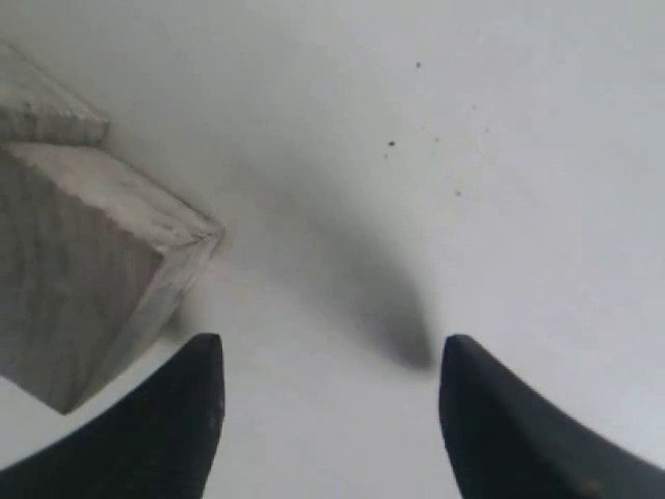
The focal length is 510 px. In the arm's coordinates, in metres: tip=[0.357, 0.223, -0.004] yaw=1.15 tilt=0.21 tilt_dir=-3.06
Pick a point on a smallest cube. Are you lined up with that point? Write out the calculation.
Smallest cube: at (89, 269)
Spot straight below the gripper: (335, 336)
Offset right in the image ≈ -0.044 m
Offset up in the image ≈ 0.026 m
Image right, in the arm's axes = (cos(yaw), sin(yaw)) = (cos(1.15), sin(1.15)) = (0.408, 0.913)
Image up, in the arm's axes = (-sin(yaw), cos(yaw)) = (-0.913, 0.408)
Move = offset right · image right + offset up · image up = -0.044 · (0.408, 0.913) + 0.026 · (-0.913, 0.408) = (-0.042, -0.030) m
New position = tip + move = (0.357, 0.223) + (-0.042, -0.030) = (0.315, 0.193) m
Distance to move = √((-0.042)² + (-0.030)²) = 0.052 m
Lined up (within 0.02 m)? 0.052 ≥ 0.02, so no
